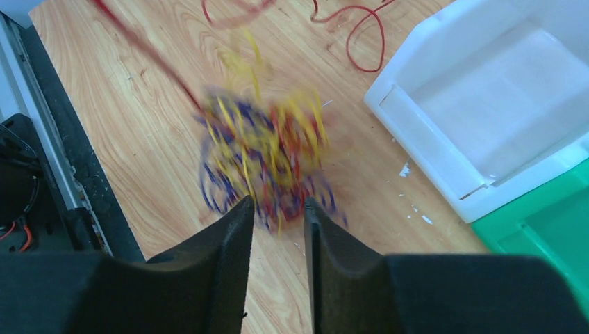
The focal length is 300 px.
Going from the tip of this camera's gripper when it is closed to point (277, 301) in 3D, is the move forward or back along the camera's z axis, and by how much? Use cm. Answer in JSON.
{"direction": "forward", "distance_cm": 8.5}

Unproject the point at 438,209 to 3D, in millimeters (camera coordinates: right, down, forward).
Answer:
(115, 35, 232)

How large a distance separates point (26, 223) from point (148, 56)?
210mm

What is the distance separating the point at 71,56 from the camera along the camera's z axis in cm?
36.5

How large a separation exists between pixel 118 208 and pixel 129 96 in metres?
0.122

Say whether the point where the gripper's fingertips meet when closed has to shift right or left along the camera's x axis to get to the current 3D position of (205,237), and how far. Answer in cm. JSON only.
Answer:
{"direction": "left", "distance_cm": 2.1}

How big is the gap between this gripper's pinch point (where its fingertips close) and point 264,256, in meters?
0.113

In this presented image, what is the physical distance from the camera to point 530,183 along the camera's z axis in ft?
0.546

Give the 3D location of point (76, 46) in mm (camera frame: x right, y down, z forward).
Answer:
(-269, -148, 369)

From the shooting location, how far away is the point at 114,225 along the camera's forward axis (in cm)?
30.1

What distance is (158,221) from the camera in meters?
0.274

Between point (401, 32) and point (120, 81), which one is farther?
point (120, 81)

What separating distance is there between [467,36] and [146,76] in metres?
0.316

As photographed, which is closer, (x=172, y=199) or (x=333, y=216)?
(x=333, y=216)

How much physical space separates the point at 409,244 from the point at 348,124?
0.368ft

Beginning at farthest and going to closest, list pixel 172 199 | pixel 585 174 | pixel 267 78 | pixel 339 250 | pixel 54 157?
pixel 54 157 → pixel 267 78 → pixel 172 199 → pixel 585 174 → pixel 339 250

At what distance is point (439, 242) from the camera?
0.225 meters

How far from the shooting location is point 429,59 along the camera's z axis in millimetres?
223

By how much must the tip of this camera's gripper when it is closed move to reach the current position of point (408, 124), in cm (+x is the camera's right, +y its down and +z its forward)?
(9.1, -4.9, 6.9)

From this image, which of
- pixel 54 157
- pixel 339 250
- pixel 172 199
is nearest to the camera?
pixel 339 250

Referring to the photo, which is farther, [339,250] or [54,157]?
[54,157]

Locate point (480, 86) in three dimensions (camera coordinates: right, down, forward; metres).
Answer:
(0.162, -0.067, 0.254)

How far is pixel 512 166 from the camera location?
0.229m

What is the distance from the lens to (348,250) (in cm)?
8.1

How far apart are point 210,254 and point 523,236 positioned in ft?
0.619

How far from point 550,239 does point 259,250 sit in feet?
0.704

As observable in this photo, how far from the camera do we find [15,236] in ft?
0.940
